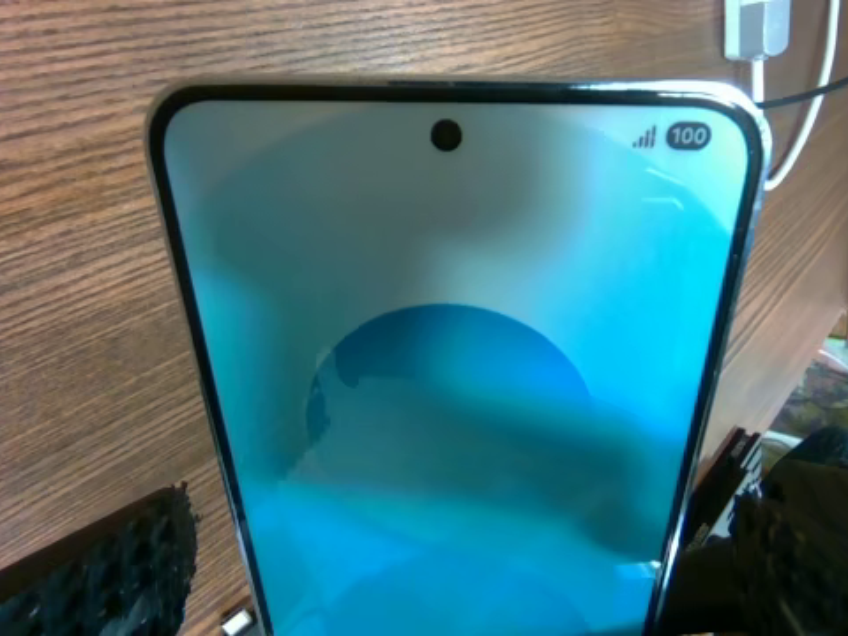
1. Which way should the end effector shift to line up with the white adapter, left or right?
Right.
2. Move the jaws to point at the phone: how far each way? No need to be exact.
Left: 1 mm, up: 49 mm.
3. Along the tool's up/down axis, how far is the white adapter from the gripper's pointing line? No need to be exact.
Up: 74 mm.
